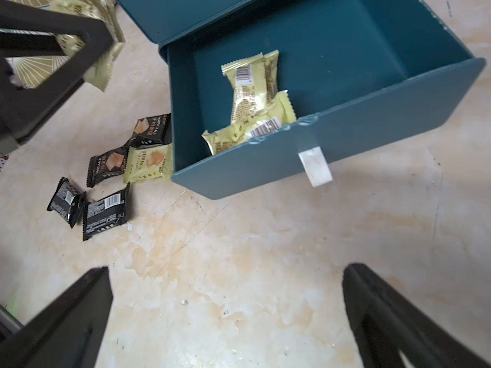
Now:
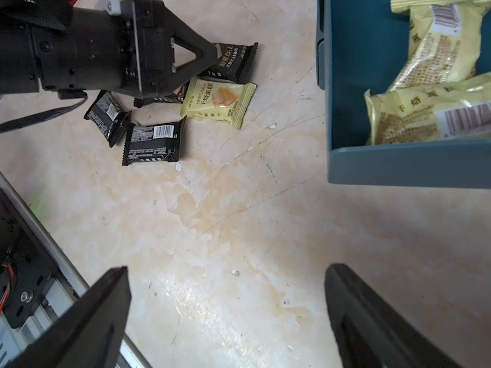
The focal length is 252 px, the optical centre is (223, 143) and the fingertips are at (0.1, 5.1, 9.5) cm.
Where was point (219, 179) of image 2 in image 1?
[162, 227]
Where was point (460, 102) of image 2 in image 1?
[257, 123]
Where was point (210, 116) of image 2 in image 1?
[148, 176]
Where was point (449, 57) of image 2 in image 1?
[251, 97]
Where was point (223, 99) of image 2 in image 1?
[154, 160]
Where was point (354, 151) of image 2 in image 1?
[191, 168]
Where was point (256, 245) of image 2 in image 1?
[196, 272]
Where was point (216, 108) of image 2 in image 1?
[150, 169]
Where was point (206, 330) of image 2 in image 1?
[167, 364]
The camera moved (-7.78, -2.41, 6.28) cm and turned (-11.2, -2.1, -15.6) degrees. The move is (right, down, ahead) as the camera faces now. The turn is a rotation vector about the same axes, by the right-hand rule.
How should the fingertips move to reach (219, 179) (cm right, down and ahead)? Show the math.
Match in image 1: (162, 227)
Lens distortion: small
Without the rotation = (162, 227) rotated by (11.2, 2.1, 15.6) degrees = (161, 158)
Disparity in x = 161 - 219 = -58 px
Pixels from centre = 161 - 223 = -62 px
Depth = (focal length · move right - pixels from centre · move ahead) / disparity = (252 · (-7.78) - (-62) · 6.28) / (-58) = (-1960.56 - (-389.36)) / (-58) = -1571.2 / (-58) = 27.1 cm
Right of the camera ≈ -0.4 cm
Down from the camera ≈ 3.7 cm
Offset = (right, down, depth) - fingertips = (-0.4, 3.7, 27.1) - (0.1, 5.1, 9.5) = (-0.5, -1.4, 17.6) cm
Is that point where the fingertips would close? no
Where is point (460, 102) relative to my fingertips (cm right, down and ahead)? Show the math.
Match in image 1: (257, 123)
Lens distortion: small
Without the rotation = (257, 123) rotated by (11.2, 2.1, 15.6) degrees = (279, 84)
Disparity in x = 279 - 460 = -181 px
Pixels from centre = 279 - 223 = 56 px
Depth = (focal length · move right - pixels from centre · move ahead) / disparity = (252 · (-7.78) - 56 · 6.28) / (-181) = (-1960.56 - 351.68) / (-181) = -2312.24 / (-181) = 12.8 cm
Right of the camera ≈ 12.1 cm
Down from the camera ≈ -1.9 cm
Offset = (right, down, depth) - fingertips = (12.1, -1.9, 12.8) - (0.1, 5.1, 9.5) = (12.0, -7.0, 3.3) cm
Is that point where the fingertips would close? no
